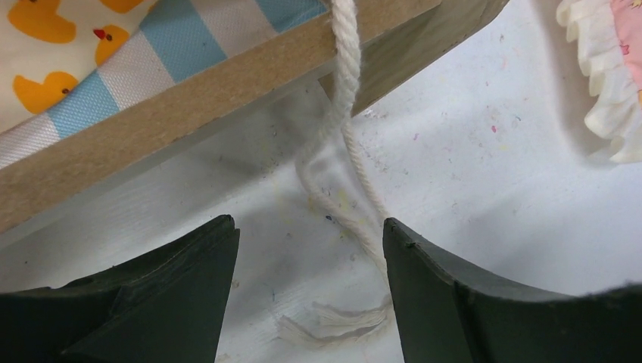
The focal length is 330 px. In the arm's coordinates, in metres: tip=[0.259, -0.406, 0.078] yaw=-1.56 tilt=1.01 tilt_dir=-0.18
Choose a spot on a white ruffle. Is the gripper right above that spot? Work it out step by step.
White ruffle: pixel (614, 117)
Where the gripper would land: (284, 220)
Error right in the image ~ 0.236 m
Error up in the image ~ 0.076 m
Image right, in the arm's axes = (cos(yaw), sin(yaw)) = (cos(-1.56), sin(-1.56)) = (0.011, -1.000)
Image up, in the arm's axes = (-sin(yaw), cos(yaw)) = (1.000, 0.011)
Move = error right * image right + error up * image up = 0.236 * (0.011, -1.000) + 0.076 * (1.000, 0.011) = (0.079, -0.235) m
Target = tip + move = (0.259, -0.406) + (0.079, -0.235) = (0.338, -0.641) m
Distance to move = sqrt(0.079**2 + (-0.235)**2) = 0.248 m
Lined up (within 0.02 m)? 0.248 >= 0.02, so no
